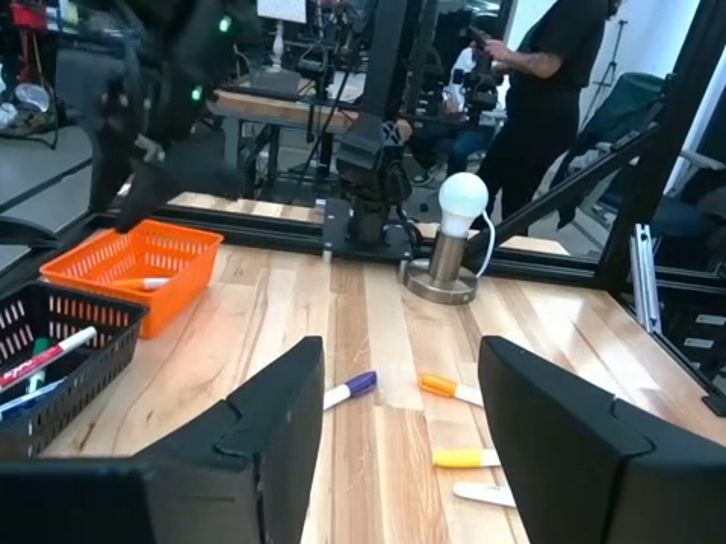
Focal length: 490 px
Which is closer to where the photo was taken from, the spot at column 198, row 423 or the spot at column 173, row 38? The spot at column 198, row 423.
Which is closer to where the photo was taken from, the spot at column 688, row 180 or the spot at column 389, row 493? The spot at column 389, row 493.
Which is closer to where the photo was taken from, the spot at column 289, row 183 or the spot at column 687, row 247? The spot at column 687, row 247.
